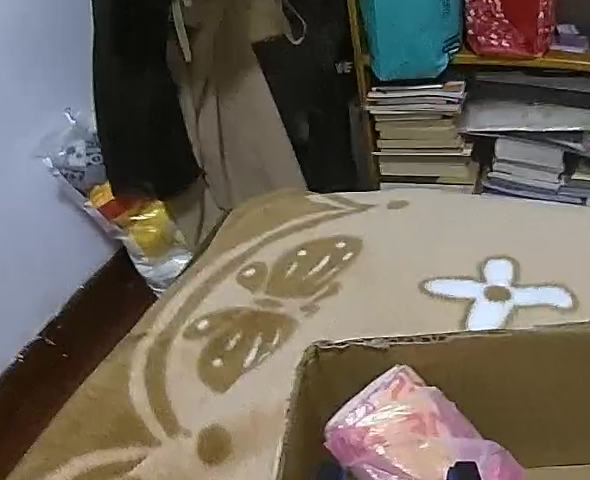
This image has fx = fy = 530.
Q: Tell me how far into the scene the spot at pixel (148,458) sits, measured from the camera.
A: It's 315 mm away.
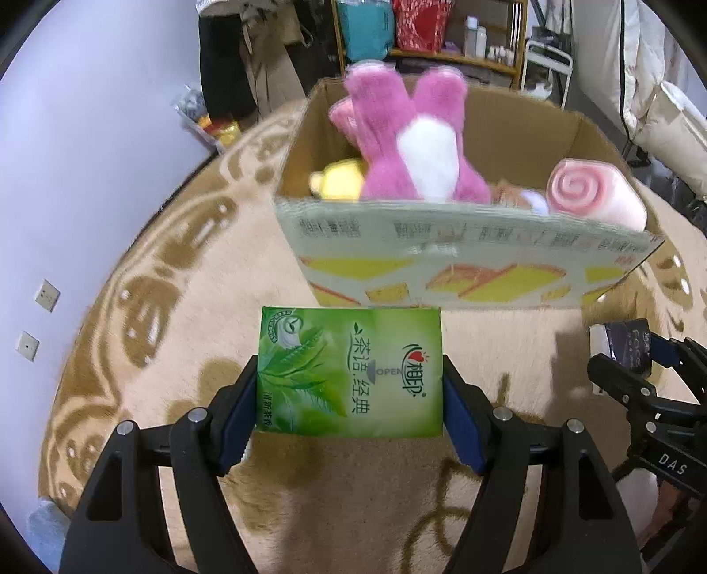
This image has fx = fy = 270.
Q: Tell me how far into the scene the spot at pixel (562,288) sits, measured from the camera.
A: It's 150 mm away.
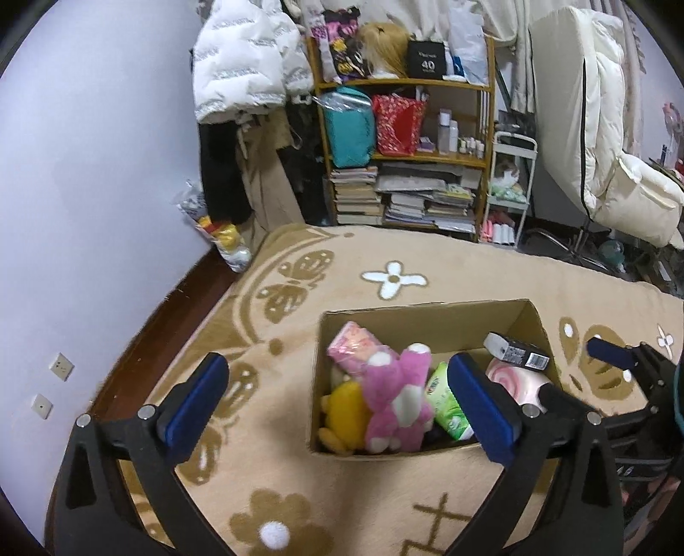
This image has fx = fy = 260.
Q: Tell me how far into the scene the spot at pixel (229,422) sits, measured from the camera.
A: It's 298 mm away.
